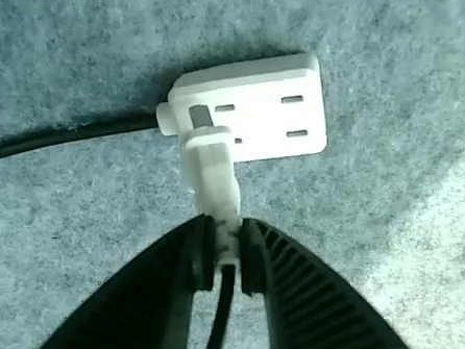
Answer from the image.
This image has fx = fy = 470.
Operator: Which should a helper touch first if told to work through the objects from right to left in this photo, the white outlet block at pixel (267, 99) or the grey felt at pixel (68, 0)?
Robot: the white outlet block
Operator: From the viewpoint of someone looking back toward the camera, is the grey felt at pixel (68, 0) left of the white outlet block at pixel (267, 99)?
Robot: no
